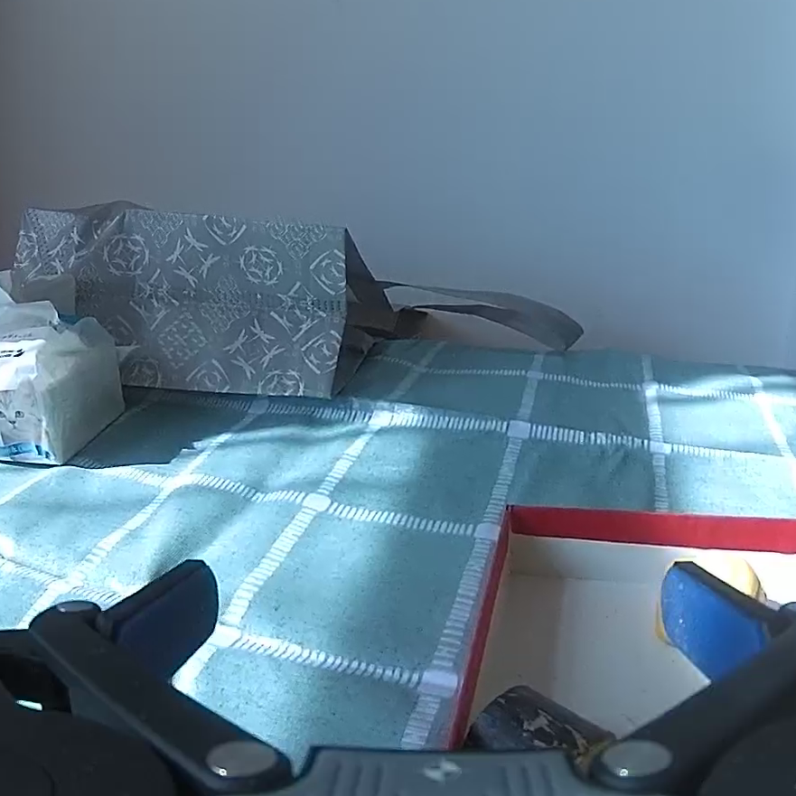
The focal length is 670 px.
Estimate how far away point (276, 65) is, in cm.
67.7
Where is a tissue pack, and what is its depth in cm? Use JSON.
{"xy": [9, 397], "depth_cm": 35.0}
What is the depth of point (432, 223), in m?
0.70
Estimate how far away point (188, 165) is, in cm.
74.0
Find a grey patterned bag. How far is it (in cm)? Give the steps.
Pixel: (210, 316)
Edges: (286, 394), (306, 223)
Size in pixels = √((306 − 286)² + (394 − 223)²) = 172 px
Real size ≈ 11.5 cm
Distance = focal length × real size / size in pixels = 670 × 11.5 / 172 = 44.8 cm
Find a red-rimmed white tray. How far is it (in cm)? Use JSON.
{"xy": [777, 529], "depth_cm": 26.8}
